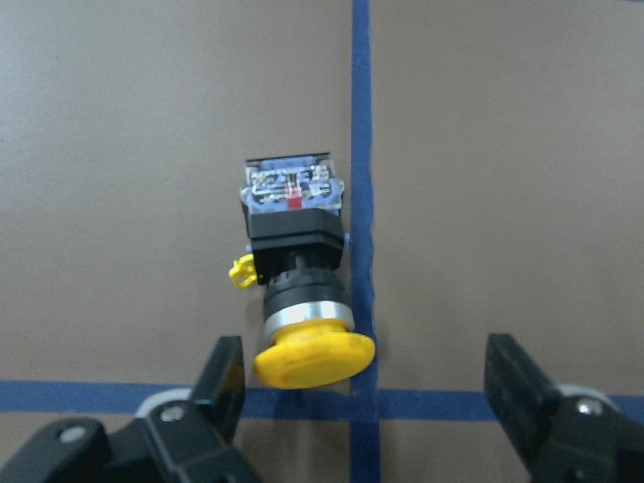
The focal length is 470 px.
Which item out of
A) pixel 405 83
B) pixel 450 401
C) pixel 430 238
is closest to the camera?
pixel 450 401

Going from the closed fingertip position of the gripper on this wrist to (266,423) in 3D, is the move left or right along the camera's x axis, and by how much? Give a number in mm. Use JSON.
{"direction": "left", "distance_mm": 33}

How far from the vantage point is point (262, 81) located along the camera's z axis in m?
0.232

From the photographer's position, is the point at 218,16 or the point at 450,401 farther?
the point at 218,16

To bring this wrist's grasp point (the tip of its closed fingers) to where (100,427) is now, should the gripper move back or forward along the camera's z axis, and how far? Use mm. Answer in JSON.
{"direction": "back", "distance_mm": 56}

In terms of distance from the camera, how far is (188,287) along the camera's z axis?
17.8cm

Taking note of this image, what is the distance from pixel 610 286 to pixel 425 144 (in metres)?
0.098

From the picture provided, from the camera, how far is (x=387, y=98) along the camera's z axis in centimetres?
23.1

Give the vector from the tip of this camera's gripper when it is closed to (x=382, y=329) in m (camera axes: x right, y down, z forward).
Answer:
(0.008, -0.005, 0.016)

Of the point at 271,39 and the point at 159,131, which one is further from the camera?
the point at 271,39

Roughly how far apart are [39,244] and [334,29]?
17.7 cm

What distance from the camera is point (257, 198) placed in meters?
0.165

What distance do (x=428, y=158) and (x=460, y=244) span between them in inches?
1.76

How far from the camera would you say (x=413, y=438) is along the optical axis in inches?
6.21

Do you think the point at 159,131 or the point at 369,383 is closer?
the point at 369,383

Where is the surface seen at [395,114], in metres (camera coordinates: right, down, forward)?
(0.032, -0.061, 0.227)

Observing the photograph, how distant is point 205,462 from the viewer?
81mm

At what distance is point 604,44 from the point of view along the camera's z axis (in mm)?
261

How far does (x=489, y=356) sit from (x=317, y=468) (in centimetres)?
6.6

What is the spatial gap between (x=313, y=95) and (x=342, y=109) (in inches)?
0.65

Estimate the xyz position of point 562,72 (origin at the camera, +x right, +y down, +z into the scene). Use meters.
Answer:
(0.123, -0.088, 0.248)

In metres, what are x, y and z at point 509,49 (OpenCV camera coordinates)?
(0.097, -0.103, 0.254)

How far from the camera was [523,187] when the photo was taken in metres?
0.211

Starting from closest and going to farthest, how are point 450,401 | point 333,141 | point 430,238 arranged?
point 450,401 → point 430,238 → point 333,141

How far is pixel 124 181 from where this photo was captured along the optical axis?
19.9 centimetres

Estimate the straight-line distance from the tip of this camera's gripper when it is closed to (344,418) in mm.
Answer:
23

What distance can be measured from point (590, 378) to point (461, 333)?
4.9cm
